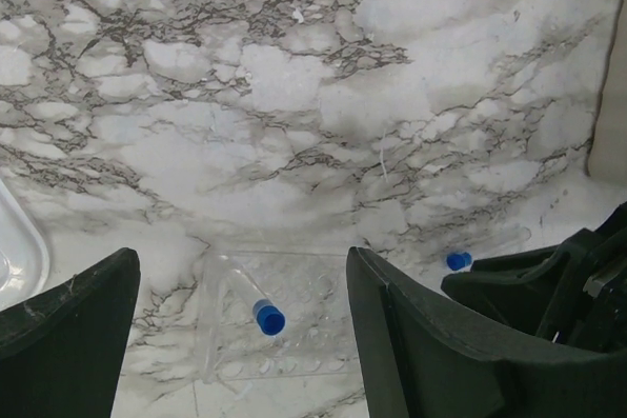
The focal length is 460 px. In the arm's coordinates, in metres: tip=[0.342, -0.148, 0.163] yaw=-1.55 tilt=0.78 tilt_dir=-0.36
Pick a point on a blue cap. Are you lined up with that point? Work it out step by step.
Blue cap: at (267, 315)
Going straight down, the gripper lands at: (172, 194)
Error right in the image ~ 0.032 m
Error up in the image ~ -0.051 m
Image right, in the arm's axes = (cos(yaw), sin(yaw)) = (cos(-1.55), sin(-1.55)) = (0.021, -1.000)
Image up, in the arm's axes = (-sin(yaw), cos(yaw)) = (1.000, 0.021)
Move = error right * image right + error up * image up = 0.032 * (0.021, -1.000) + (-0.051) * (1.000, 0.021) = (-0.050, -0.033) m
Target = tip + move = (0.342, -0.148) + (-0.050, -0.033) = (0.292, -0.181) m
Length of the move = sqrt((-0.050)**2 + (-0.033)**2) = 0.060 m
Lined up (within 0.02 m)? 0.060 >= 0.02, so no
